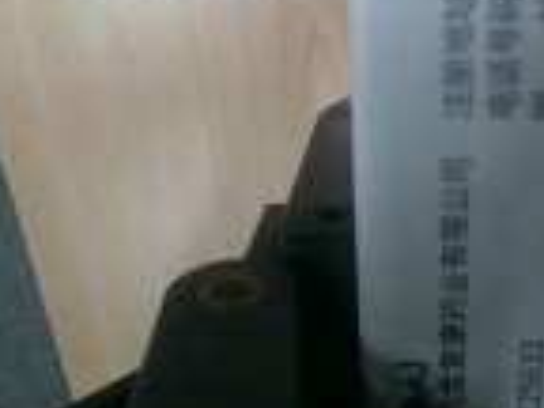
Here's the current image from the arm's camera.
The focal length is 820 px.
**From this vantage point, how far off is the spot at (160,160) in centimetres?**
32.7 centimeters.

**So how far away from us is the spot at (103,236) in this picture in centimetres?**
34.8 centimeters.

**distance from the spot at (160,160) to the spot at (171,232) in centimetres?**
3.1 centimeters.

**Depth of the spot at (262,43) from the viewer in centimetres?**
29.8 centimeters.

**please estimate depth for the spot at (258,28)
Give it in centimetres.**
29.6 centimeters.

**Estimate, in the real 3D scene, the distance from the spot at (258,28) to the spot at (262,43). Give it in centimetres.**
0.6 centimeters.

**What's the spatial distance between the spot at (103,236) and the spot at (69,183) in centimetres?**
2.6 centimeters.

